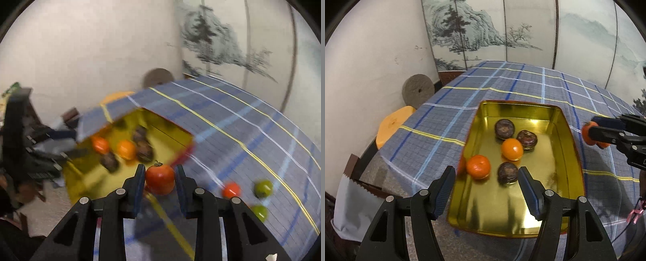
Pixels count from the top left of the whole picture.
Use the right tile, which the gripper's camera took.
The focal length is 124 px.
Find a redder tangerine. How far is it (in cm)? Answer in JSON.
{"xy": [478, 166], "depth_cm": 17.5}
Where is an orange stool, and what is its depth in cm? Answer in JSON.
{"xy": [391, 124], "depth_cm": 57.1}
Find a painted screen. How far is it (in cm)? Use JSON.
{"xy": [485, 34], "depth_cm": 89.4}
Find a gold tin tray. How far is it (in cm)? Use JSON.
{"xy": [564, 177], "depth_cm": 17.6}
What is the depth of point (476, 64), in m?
1.205
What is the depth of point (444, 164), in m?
0.214
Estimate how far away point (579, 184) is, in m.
0.128
